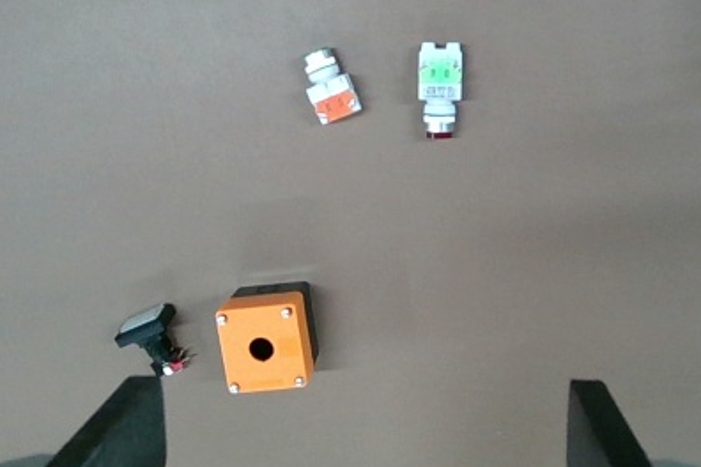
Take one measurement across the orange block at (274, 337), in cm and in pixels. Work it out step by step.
Physical span ≈ 8.1 cm
Endpoints: (220, 343), (313, 333)
Apparent span = √((313 - 220)² + (343 - 333)²) = 94 px
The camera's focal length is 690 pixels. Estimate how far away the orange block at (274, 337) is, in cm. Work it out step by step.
Distance from the camera = focal length · physical span / apparent span = 690 · 8.1 / 94 = 59.5 cm
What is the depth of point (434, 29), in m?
0.609
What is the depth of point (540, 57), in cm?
60.8
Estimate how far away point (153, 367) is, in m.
0.649
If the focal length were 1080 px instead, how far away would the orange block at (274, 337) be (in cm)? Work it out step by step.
Distance from the camera = focal length · physical span / apparent span = 1080 · 8.1 / 94 = 93.1 cm
